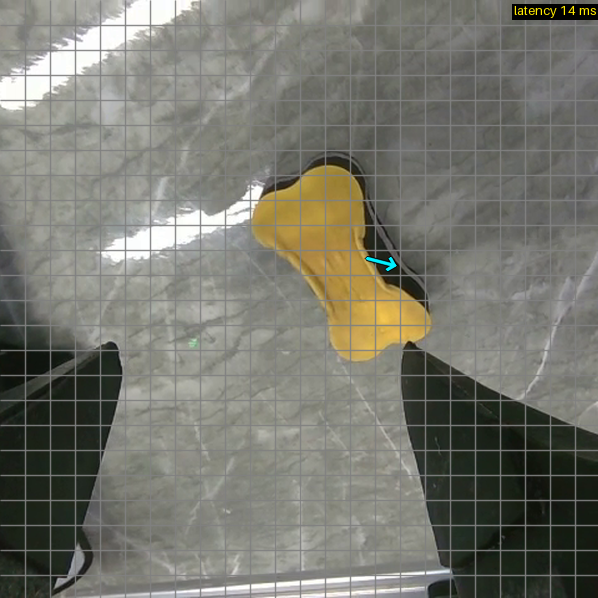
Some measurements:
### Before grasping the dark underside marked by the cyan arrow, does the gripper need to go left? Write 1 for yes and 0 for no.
0

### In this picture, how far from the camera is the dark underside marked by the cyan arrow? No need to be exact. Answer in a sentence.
In this image, the depth of the dark underside marked by the cyan arrow is roughly 171 mm.

